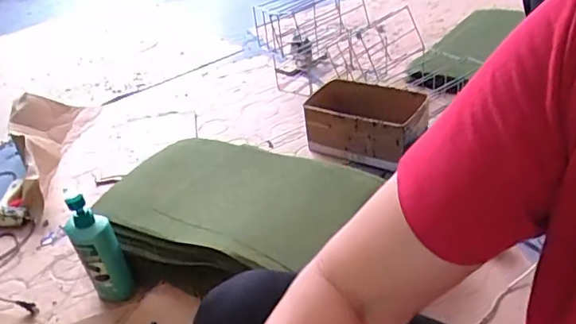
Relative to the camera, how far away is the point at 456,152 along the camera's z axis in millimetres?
287

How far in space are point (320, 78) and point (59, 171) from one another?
2.904 feet

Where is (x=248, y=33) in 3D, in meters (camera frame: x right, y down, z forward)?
(-0.156, -0.509, 2.071)

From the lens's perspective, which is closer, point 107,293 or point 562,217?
point 562,217

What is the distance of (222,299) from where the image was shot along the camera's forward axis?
1.483 feet

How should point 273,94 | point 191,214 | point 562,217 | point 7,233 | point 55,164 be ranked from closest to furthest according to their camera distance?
point 562,217 < point 191,214 < point 7,233 < point 55,164 < point 273,94

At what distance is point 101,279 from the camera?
102.2 cm

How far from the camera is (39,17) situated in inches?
96.10

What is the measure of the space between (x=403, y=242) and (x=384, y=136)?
3.073 ft

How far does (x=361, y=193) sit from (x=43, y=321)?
0.690 m

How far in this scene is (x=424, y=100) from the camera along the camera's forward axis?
1.313 meters

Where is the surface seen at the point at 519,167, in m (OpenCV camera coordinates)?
(0.116, 0.003, 0.263)

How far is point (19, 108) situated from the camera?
1.457 m

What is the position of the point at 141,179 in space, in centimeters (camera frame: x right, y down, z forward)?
(-32.0, 3.9, 114.1)

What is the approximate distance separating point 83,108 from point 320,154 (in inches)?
34.04

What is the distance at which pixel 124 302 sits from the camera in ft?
3.420

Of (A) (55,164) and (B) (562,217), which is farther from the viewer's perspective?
(A) (55,164)

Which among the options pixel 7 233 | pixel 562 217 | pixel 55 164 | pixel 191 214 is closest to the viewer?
pixel 562 217

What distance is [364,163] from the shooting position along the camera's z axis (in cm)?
134.3

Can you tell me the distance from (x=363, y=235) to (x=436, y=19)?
1879 mm

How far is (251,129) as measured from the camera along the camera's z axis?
5.084ft

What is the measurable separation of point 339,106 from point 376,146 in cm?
13.8
